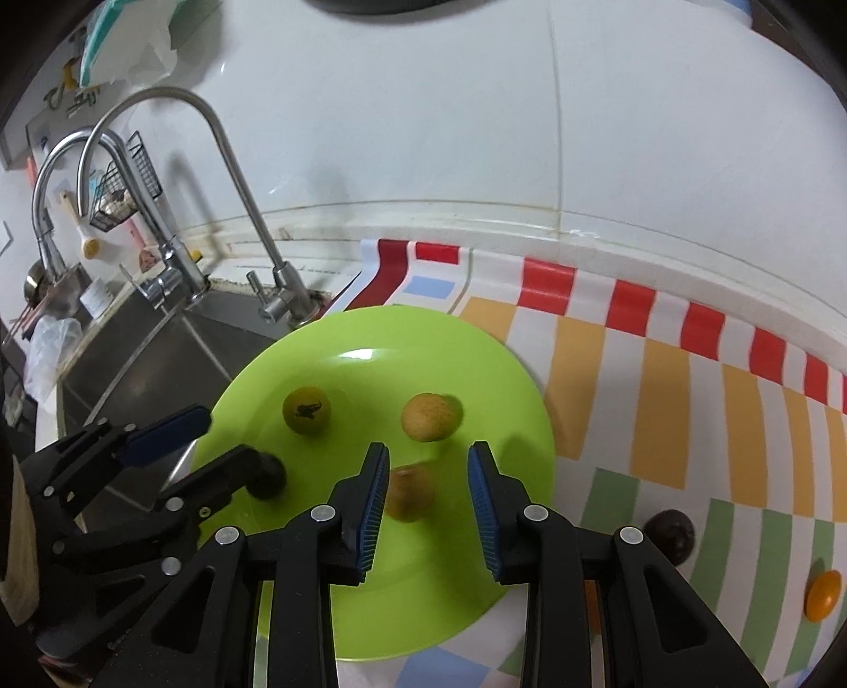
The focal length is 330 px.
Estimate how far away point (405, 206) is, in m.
0.27
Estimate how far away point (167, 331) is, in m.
0.38
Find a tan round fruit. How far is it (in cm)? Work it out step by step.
Location: (432, 417)
Edge pixels: (432, 393), (432, 442)
Size in pixels = 442 − 393 = 49 px
True size ≈ 2.6 cm
Depth = focal length × true size ÷ size in pixels = 330 × 2.6 ÷ 49 = 17.5 cm
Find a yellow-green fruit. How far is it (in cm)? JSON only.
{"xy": [307, 410], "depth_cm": 17.6}
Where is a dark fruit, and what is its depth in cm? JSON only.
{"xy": [671, 535], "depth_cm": 10.0}
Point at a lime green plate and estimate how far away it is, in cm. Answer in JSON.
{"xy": [371, 339], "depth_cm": 22.4}
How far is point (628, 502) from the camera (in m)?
0.14
